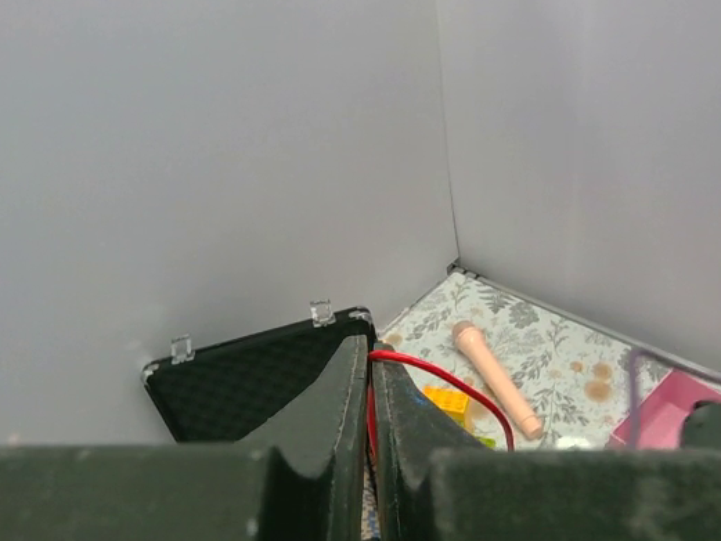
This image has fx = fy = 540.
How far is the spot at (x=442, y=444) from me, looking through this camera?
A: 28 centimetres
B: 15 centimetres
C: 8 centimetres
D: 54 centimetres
C
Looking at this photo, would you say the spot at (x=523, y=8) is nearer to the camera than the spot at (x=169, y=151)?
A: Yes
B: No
B
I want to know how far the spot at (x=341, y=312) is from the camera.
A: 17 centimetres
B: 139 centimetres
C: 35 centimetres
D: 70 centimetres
D
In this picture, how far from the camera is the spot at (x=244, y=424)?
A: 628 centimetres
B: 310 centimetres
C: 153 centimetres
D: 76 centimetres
D
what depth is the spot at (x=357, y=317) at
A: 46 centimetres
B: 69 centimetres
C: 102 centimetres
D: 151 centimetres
B
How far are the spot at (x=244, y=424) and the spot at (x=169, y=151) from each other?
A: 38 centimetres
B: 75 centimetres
A
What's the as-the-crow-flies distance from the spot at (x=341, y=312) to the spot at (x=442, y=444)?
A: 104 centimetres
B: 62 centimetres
B
